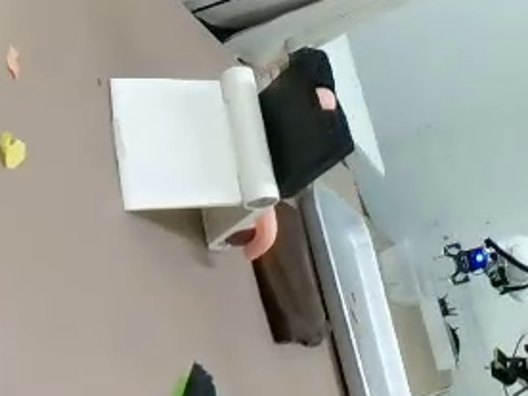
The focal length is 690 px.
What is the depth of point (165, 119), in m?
0.483
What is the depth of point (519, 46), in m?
3.655
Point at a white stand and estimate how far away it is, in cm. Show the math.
Location: (190, 134)
Edges: (118, 168), (269, 153)
Span in pixels = √((269 - 118)² + (168 - 153)²) = 152 px
Real span ≈ 10.7 cm
Depth = focal length × real span / span in pixels = 690 × 10.7 / 152 = 48.6 cm
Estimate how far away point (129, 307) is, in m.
0.411
